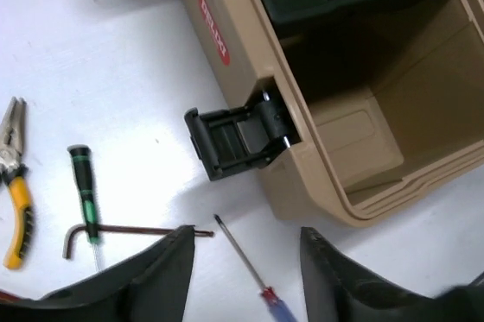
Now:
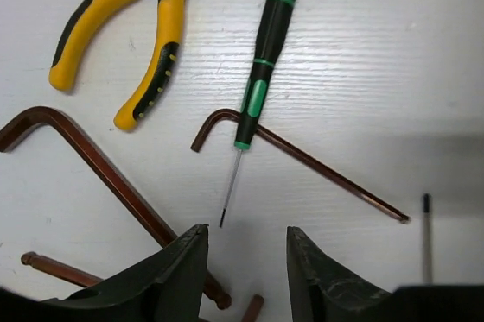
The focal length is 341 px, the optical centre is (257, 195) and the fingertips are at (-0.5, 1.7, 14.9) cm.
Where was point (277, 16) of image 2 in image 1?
[81, 166]
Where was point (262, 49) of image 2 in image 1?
[81, 185]
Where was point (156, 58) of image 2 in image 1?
[17, 217]
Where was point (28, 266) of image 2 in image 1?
out of view
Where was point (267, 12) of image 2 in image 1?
[75, 167]
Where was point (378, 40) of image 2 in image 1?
[145, 154]
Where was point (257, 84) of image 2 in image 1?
[86, 203]
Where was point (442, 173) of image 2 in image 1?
[217, 200]
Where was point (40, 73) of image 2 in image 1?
out of view
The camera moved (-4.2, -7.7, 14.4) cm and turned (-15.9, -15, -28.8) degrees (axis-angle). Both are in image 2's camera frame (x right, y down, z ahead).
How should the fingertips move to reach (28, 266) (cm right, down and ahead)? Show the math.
In image 1: out of view, so can't triangulate
Depth ≈ 22.8 cm
Right of the camera ≈ -15.6 cm
Down from the camera ≈ 4.8 cm
From the fingertips = (right, down, depth) - fingertips = (-15.6, 4.8, 22.8) - (-0.5, 1.7, 14.9) = (-15.1, 3.1, 7.9) cm
If I closed now, would that point be between the fingertips? no
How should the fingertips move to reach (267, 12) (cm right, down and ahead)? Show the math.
In image 1: (75, 167)
Lens distortion: too large to triangulate
Depth ≈ 18.9 cm
Right of the camera ≈ 0.5 cm
Down from the camera ≈ -10.3 cm
From the fingertips = (right, down, depth) - fingertips = (0.5, -10.3, 18.9) - (-0.5, 1.7, 14.9) = (1.0, -12.0, 4.0) cm
If I closed now, would that point be between the fingertips? no
